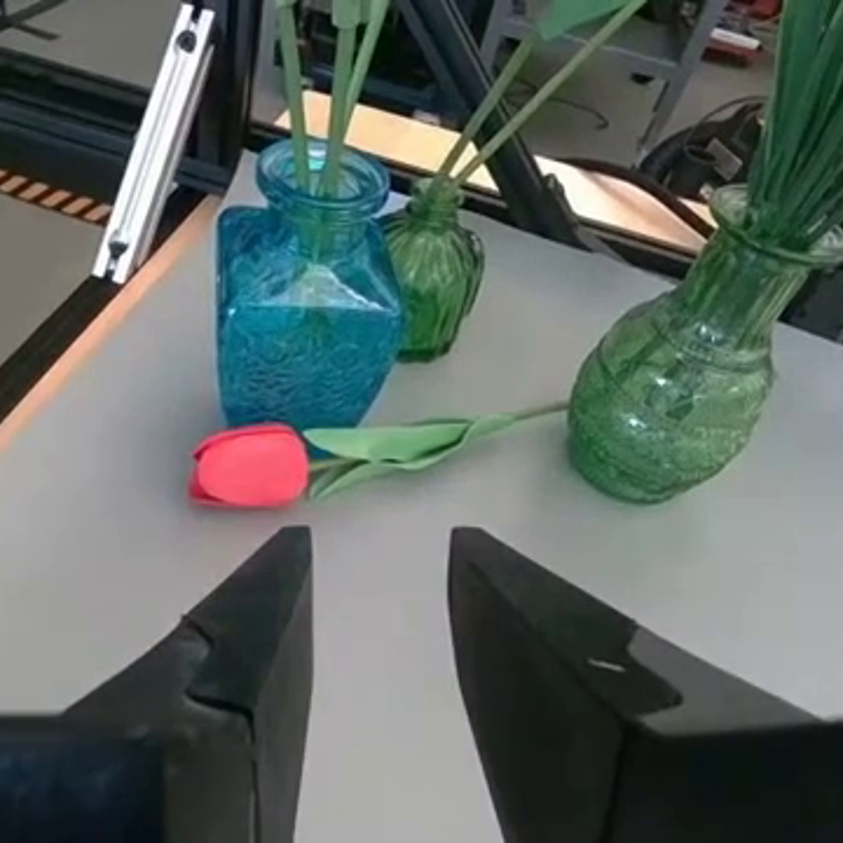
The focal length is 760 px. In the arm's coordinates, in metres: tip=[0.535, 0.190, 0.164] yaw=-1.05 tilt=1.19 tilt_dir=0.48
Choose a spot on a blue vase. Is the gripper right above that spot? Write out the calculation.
Blue vase: at (310, 317)
Spot straight below the gripper: below the picture
Offset right in the picture ≈ -0.005 m
Offset up in the picture ≈ 0.152 m
Picture right, in the arm's axes = (cos(yaw), sin(yaw)) = (cos(-1.05), sin(-1.05)) = (0.498, -0.867)
Picture up, in the arm's axes = (-sin(yaw), cos(yaw)) = (0.867, 0.498)
Move = offset right * picture right + offset up * picture up = -0.005 * (0.498, -0.867) + 0.152 * (0.867, 0.498) = (0.129, 0.080) m
Target = tip + move = (0.535, 0.190) + (0.129, 0.080) = (0.664, 0.270) m
Distance to move = sqrt(0.129^2 + 0.080^2) = 0.152 m
Lined up (within 0.02 m)? 0.152 >= 0.02, so no
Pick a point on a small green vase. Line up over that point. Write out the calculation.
Small green vase: at (434, 277)
Spot straight below the gripper: below the picture
Offset right in the picture ≈ 0.058 m
Offset up in the picture ≈ 0.249 m
Picture right, in the arm's axes = (cos(yaw), sin(yaw)) = (cos(-1.05), sin(-1.05)) = (0.498, -0.867)
Picture up, in the arm's axes = (-sin(yaw), cos(yaw)) = (0.867, 0.498)
Move = offset right * picture right + offset up * picture up = 0.058 * (0.498, -0.867) + 0.249 * (0.867, 0.498) = (0.245, 0.074) m
Target = tip + move = (0.535, 0.190) + (0.245, 0.074) = (0.780, 0.264) m
Distance to move = sqrt(0.245^2 + 0.074^2) = 0.256 m
Lined up already (within 0.02 m)? 0.256 >= 0.02, so no
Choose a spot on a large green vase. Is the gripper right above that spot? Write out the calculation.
Large green vase: at (663, 401)
Spot straight below the gripper: below the picture
Offset right in the picture ≈ 0.141 m
Offset up in the picture ≈ 0.163 m
Picture right, in the arm's axes = (cos(yaw), sin(yaw)) = (cos(-1.05), sin(-1.05)) = (0.498, -0.867)
Picture up, in the arm's axes = (-sin(yaw), cos(yaw)) = (0.867, 0.498)
Move = offset right * picture right + offset up * picture up = 0.141 * (0.498, -0.867) + 0.163 * (0.867, 0.498) = (0.212, -0.041) m
Target = tip + move = (0.535, 0.190) + (0.212, -0.041) = (0.747, 0.149) m
Distance to move = sqrt(0.212^2 + (-0.041)^2) = 0.216 m
Lined up (within 0.02 m)? 0.216 >= 0.02, so no
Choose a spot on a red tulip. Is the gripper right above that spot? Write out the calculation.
Red tulip: at (254, 469)
Spot straight below the gripper: below the picture
Offset right in the picture ≈ -0.021 m
Offset up in the picture ≈ 0.132 m
Picture right, in the arm's axes = (cos(yaw), sin(yaw)) = (cos(-1.05), sin(-1.05)) = (0.498, -0.867)
Picture up, in the arm's axes = (-sin(yaw), cos(yaw)) = (0.867, 0.498)
Move = offset right * picture right + offset up * picture up = -0.021 * (0.498, -0.867) + 0.132 * (0.867, 0.498) = (0.104, 0.084) m
Target = tip + move = (0.535, 0.190) + (0.104, 0.084) = (0.639, 0.274) m
Distance to move = sqrt(0.104^2 + 0.084^2) = 0.134 m
Lined up (within 0.02 m)? 0.134 >= 0.02, so no
